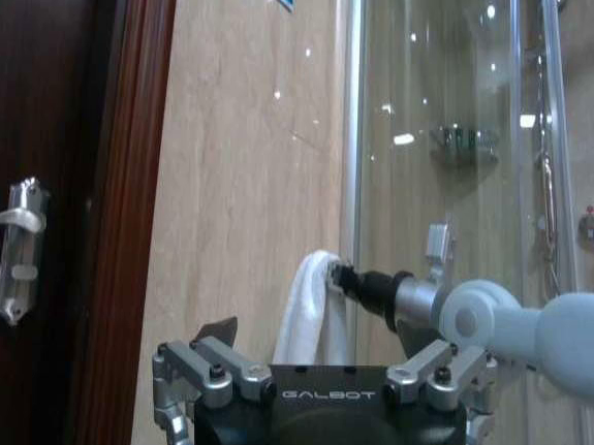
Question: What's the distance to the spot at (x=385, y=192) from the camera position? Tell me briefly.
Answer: Roughly 82.6 cm from the viewpoint.

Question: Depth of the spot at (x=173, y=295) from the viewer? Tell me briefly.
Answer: Approximately 51.8 cm.

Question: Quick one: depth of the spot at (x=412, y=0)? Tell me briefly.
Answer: 87.7 cm, roughly.

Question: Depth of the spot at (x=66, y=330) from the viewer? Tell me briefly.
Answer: Roughly 45.4 cm from the viewpoint.

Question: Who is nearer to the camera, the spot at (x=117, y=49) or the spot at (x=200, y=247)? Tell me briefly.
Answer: The spot at (x=117, y=49), I think.

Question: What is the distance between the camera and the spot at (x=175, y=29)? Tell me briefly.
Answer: 53.7 cm or so.

